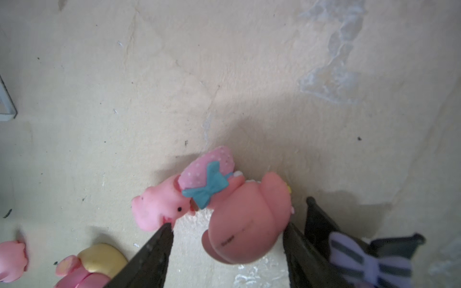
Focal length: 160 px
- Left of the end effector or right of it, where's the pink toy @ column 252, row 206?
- Right, as far as I can tell.
